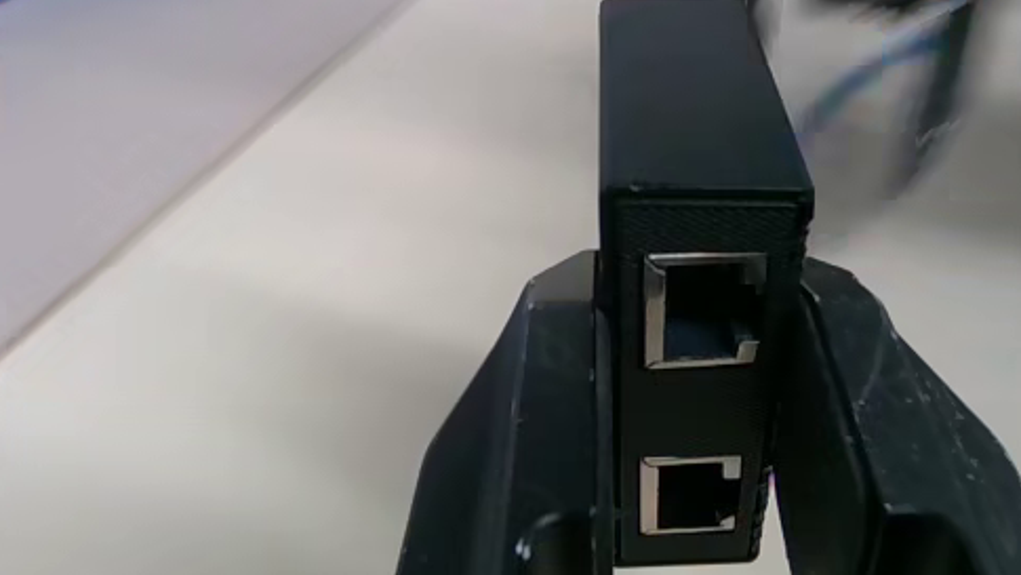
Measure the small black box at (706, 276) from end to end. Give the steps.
Physical size ≈ 6.7 cm
Opposite edges: (706, 1), (706, 561)
Size in pixels = 561 - 1 = 560 px
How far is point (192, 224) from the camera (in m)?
0.262
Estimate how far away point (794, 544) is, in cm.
7.9
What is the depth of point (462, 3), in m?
0.373
